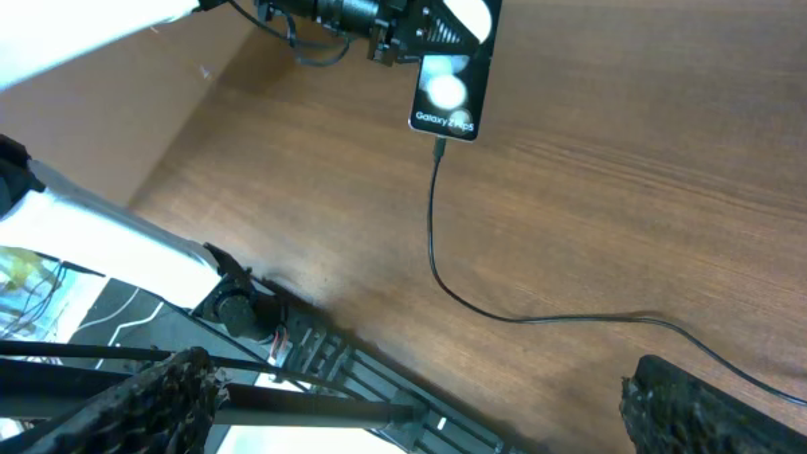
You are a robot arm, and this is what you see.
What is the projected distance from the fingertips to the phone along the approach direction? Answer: around 38.1 cm
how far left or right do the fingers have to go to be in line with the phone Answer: 2.6 cm to the right
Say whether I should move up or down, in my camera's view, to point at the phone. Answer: up
